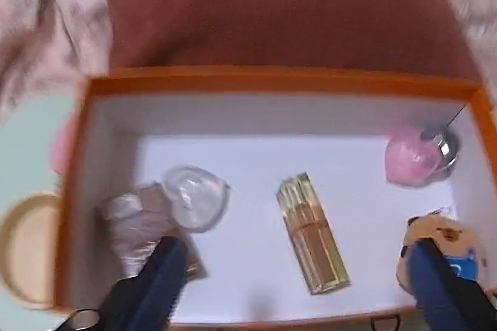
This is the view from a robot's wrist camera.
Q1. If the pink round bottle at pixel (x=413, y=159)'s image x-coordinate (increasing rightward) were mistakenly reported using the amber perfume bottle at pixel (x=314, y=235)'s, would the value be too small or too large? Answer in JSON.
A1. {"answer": "too small"}

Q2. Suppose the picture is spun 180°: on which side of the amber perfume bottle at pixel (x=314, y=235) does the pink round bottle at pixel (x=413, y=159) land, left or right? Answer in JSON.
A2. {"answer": "left"}

